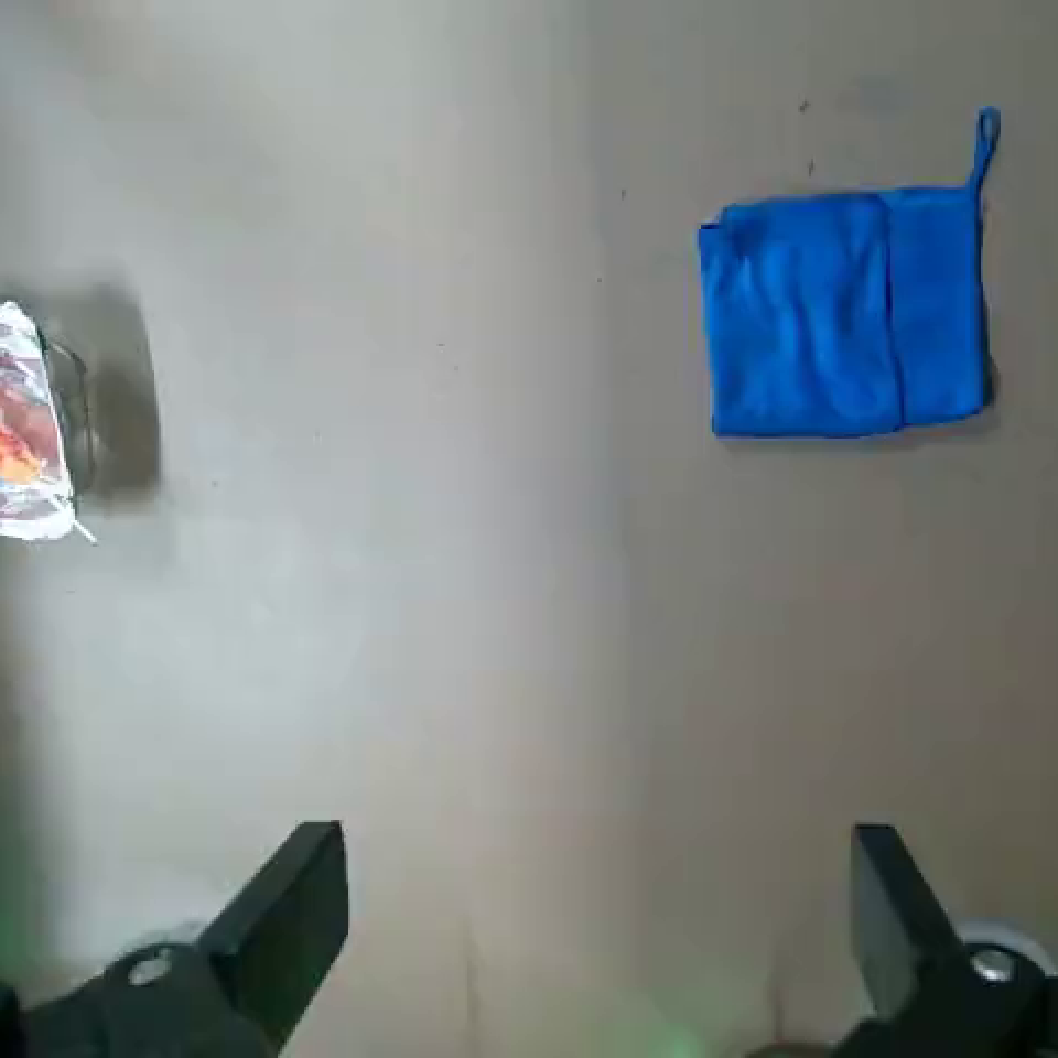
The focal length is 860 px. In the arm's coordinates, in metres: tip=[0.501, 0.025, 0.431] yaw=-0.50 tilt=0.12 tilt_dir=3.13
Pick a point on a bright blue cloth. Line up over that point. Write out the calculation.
Bright blue cloth: pixel (840, 298)
Where the gripper would land: (708, 506)
Gap right in the picture ≈ 0.081 m
Gap up in the picture ≈ 0.133 m
Picture right, in the arm's axes = (cos(yaw), sin(yaw)) = (cos(-0.50), sin(-0.50)) = (0.878, -0.479)
Picture up, in the arm's axes = (-sin(yaw), cos(yaw)) = (0.479, 0.878)
Move = gap right × picture right + gap up × picture up = 0.081 × (0.878, -0.479) + 0.133 × (0.479, 0.878) = (0.135, 0.078) m
Target = tip + move = (0.501, 0.025) + (0.135, 0.078) = (0.636, 0.103) m
Length of the move = √(0.135² + 0.078²) = 0.156 m
Lined up to begin with (within 0.02 m)? 0.156 ≥ 0.02, so no
